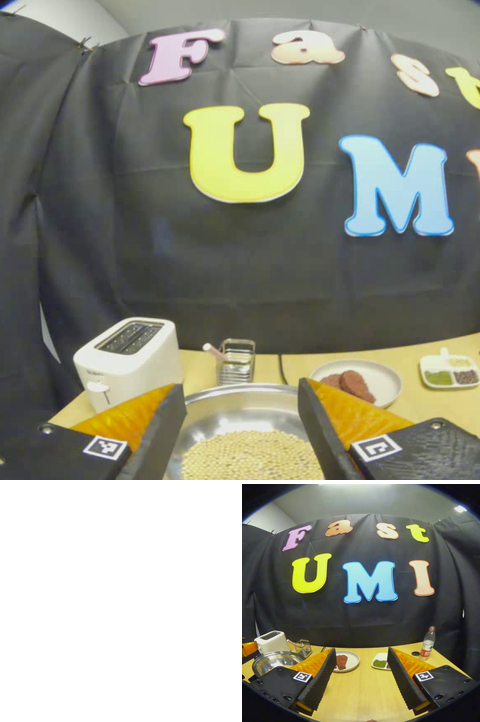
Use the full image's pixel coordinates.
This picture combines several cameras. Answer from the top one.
Which one's nearer, the pot at x=243, y=416 or the white plate at x=376, y=377?
the pot

Which one's nearer, the toaster at x=127, y=360 or the small white divided dish at x=449, y=371?
the toaster

Which one's nearer, pixel x=117, y=403 or pixel x=31, y=224?
pixel x=117, y=403

